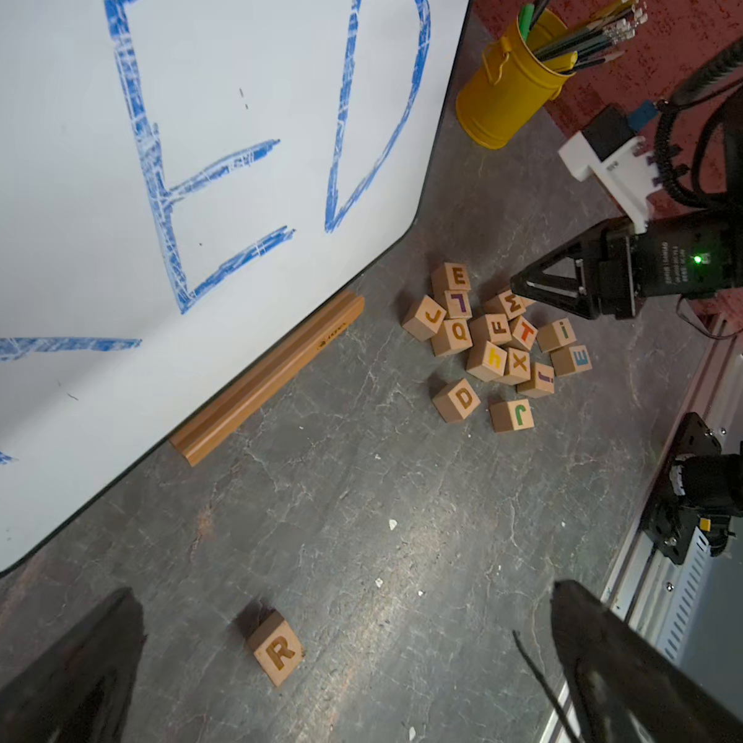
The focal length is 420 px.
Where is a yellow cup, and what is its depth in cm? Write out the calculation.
Location: (514, 83)
Endpoints: (486, 49), (542, 105)
Size in pixels = sqrt((542 - 486)^2 + (105 - 49)^2) = 79 px
True size: about 9.2 cm
Depth = focal length * true size / size in pixels = 420 * 9.2 / 79 = 48.9 cm
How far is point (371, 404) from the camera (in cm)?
41.3
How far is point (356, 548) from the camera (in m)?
0.37
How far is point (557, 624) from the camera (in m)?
0.09
